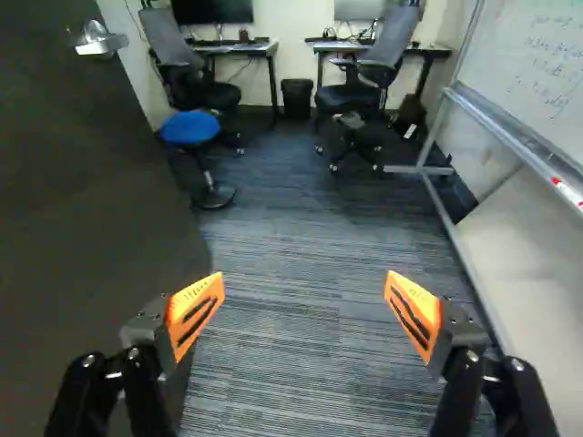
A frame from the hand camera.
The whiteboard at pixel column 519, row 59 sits 0.82 m from the camera.
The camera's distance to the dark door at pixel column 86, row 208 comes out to 0.46 m.
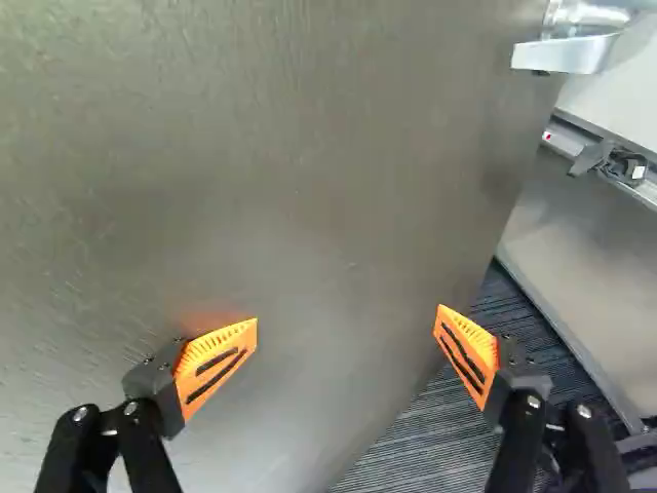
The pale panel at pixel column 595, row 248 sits 0.81 m from the camera.
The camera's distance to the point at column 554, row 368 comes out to 0.89 m.
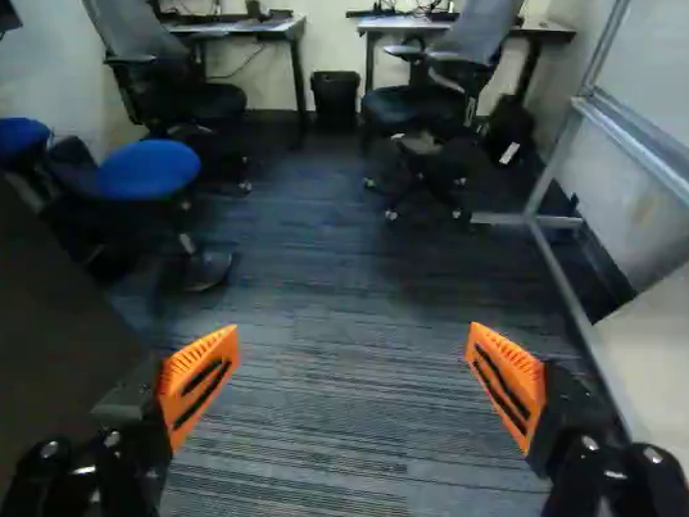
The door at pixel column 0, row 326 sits 0.46 m from the camera.
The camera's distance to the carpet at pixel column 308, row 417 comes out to 0.97 m.
